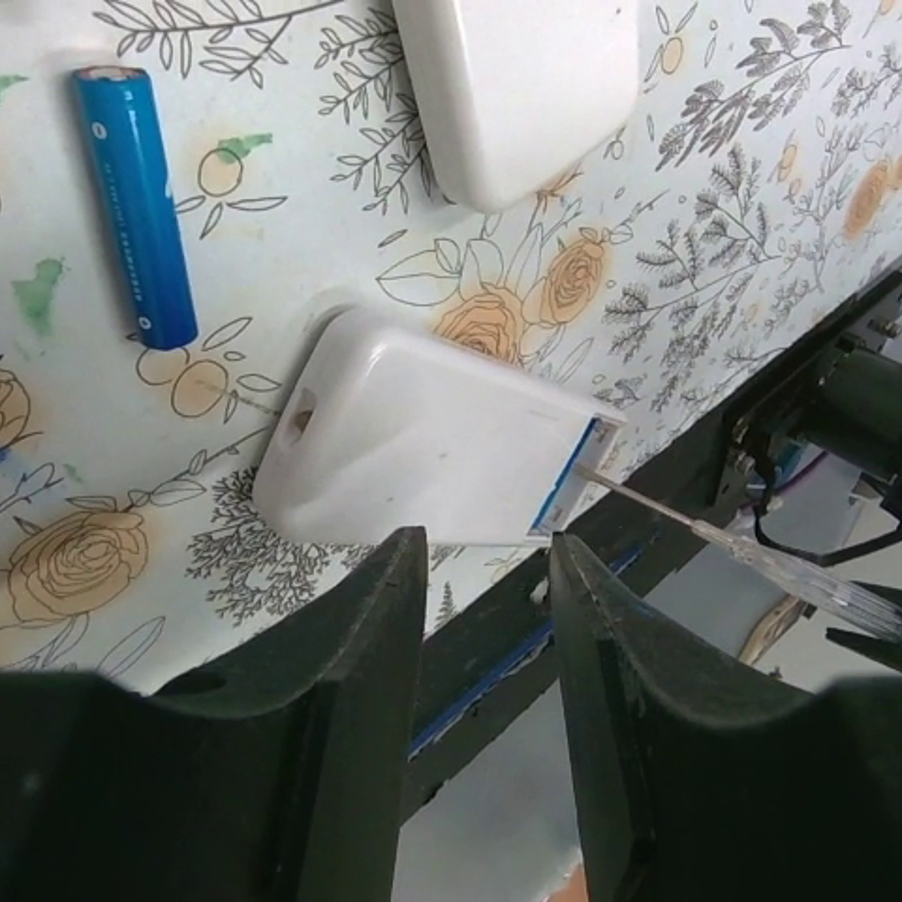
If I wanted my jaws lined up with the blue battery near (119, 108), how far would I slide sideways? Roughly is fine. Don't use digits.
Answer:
Left: five centimetres.
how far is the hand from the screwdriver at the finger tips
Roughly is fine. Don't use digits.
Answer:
Fourteen centimetres.
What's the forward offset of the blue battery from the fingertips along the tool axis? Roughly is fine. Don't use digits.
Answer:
Two centimetres.
